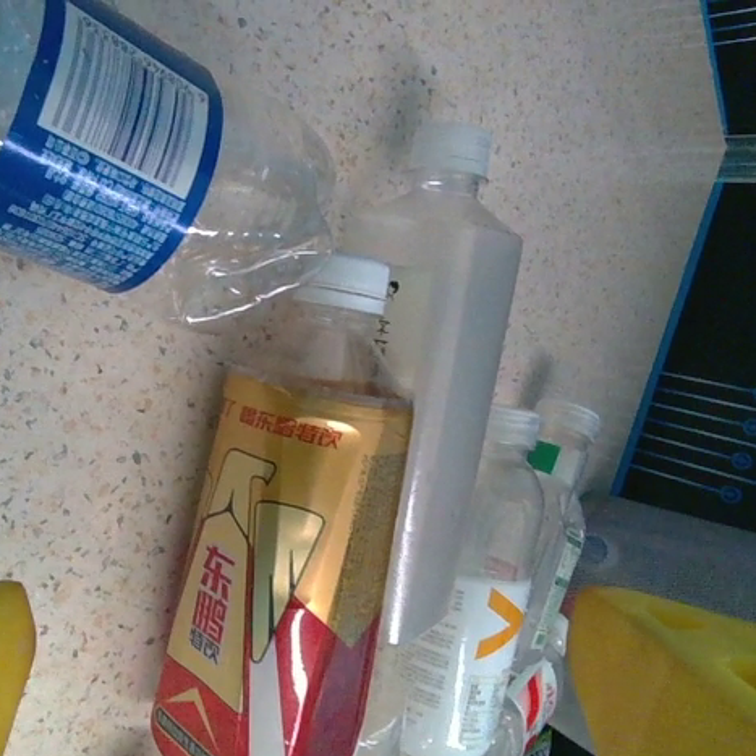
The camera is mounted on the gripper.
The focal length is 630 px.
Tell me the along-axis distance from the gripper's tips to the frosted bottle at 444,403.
140 millimetres
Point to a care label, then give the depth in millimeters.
not in view
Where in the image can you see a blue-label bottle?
80,131
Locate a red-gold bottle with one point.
274,598
